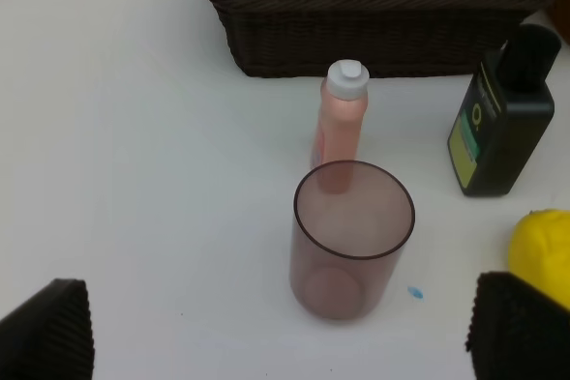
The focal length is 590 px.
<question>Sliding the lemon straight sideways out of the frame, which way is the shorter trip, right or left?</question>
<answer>right</answer>
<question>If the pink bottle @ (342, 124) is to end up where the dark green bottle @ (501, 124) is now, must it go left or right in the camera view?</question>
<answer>right</answer>
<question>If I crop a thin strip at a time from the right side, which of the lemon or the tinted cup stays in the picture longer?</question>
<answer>the tinted cup</answer>
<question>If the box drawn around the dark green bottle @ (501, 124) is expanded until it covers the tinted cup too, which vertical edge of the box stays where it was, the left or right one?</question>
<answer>right</answer>
